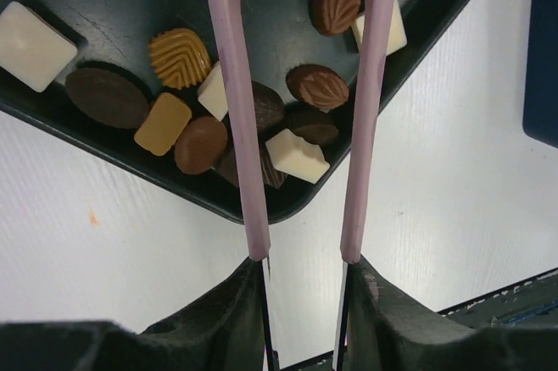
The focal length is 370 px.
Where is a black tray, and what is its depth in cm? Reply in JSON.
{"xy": [111, 27], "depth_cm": 17.6}
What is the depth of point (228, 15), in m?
0.090
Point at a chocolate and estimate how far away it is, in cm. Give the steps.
Position in the image: (108, 99)
Edges: (95, 120), (117, 74)
Size in pixels = sqrt((117 - 95)**2 + (120 - 74)**2) = 51 px
True size ~ 2.5 cm
Depth = focal length * true size / size in pixels = 370 * 2.5 / 51 = 18.1 cm
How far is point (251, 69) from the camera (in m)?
0.208
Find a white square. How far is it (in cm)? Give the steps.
Position in the image: (19, 42)
Edges: (7, 70), (44, 23)
Size in pixels = sqrt((44 - 7)**2 + (70 - 23)**2) = 60 px
True size ~ 2.6 cm
Depth = focal length * true size / size in pixels = 370 * 2.6 / 60 = 16.0 cm
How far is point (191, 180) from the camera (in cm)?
20.9
